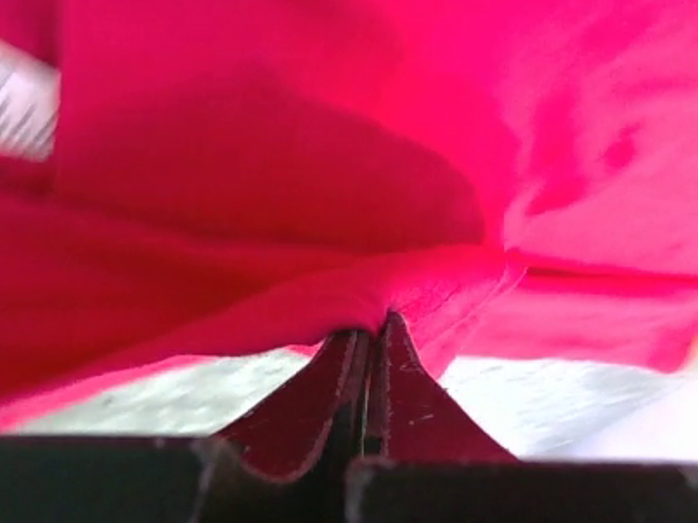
Q1. Does the spot at pixel x=461, y=49 lie farther from the camera than the spot at pixel x=388, y=208? Answer yes or no.
A1. No.

Q2. Roughly how far is the spot at pixel x=388, y=208 from the spot at pixel x=38, y=123 in the actual scene?
A2. 11.5 centimeters.

Q3. What depth does the camera see the spot at pixel x=38, y=123 at?
A3. 16.0 centimeters.

Q4. How far is the spot at pixel x=94, y=224 from me, looking through this camera?
A4. 18.9 centimeters.

Q5. Distance of the spot at pixel x=413, y=38 from the lens?
A5. 17.5 centimeters.

Q6. Please report the distance between the lens and the spot at pixel x=355, y=70.
A6. 17.9 centimeters.

Q7. Is the spot at pixel x=328, y=111 at less than 50 centimeters from the camera? Answer yes or no.
A7. Yes.

